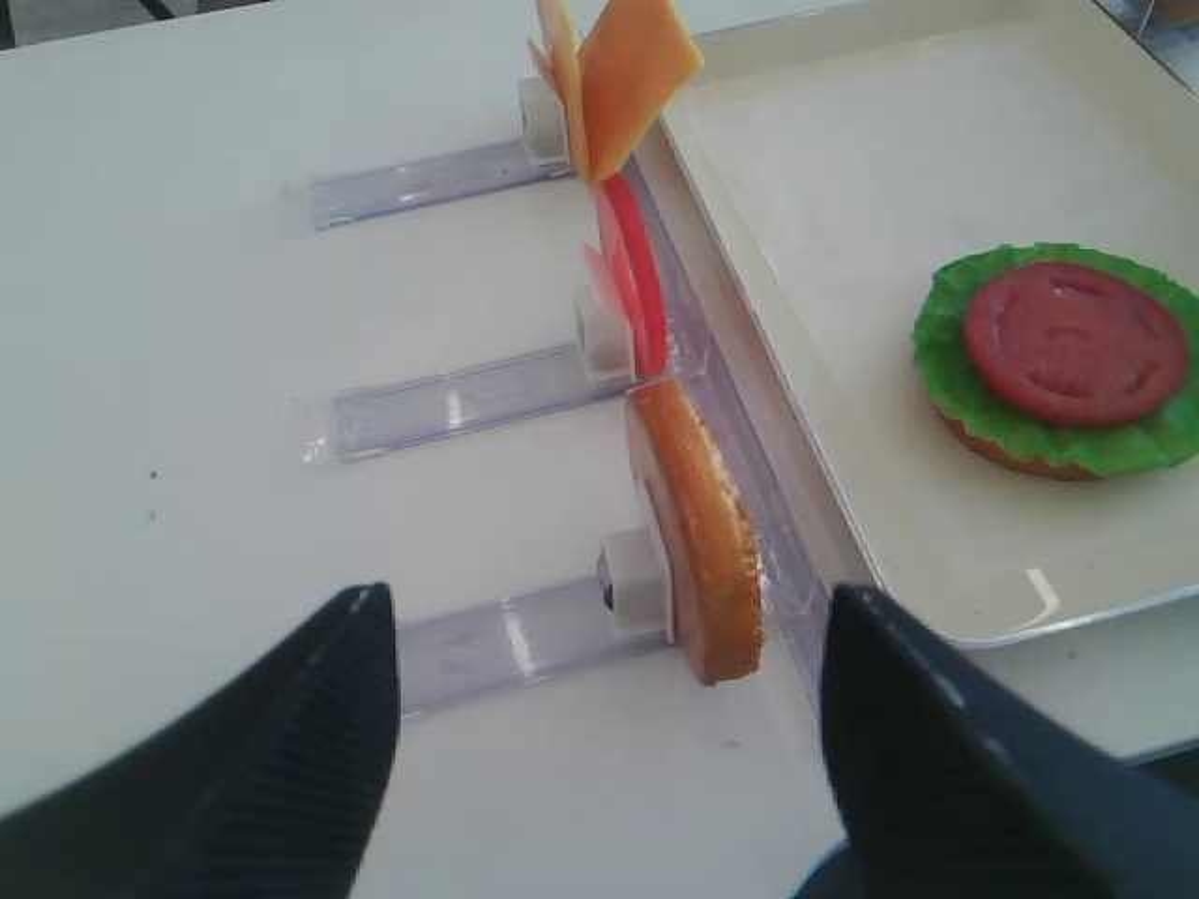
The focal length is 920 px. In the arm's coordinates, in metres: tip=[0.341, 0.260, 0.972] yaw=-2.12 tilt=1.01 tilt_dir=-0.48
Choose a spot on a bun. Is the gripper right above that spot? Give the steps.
Bun: at (705, 523)
Going straight down, the gripper lands at: (674, 888)
Offset right in the picture ≈ 0.017 m
Offset up in the picture ≈ 0.074 m
Picture right, in the arm's axes = (cos(yaw), sin(yaw)) = (cos(-2.12), sin(-2.12)) = (-0.522, -0.853)
Picture up, in the arm's axes = (-sin(yaw), cos(yaw)) = (0.853, -0.522)
Move = offset right × picture right + offset up × picture up = 0.017 × (-0.522, -0.853) + 0.074 × (0.853, -0.522) = (0.054, -0.053) m
Goal = tip + move = (0.341, 0.260) + (0.054, -0.053) = (0.395, 0.207) m
Distance to move = √(0.054² + (-0.053)²) = 0.076 m
Lined up (within 0.02 m)? 0.076 ≥ 0.02, so no
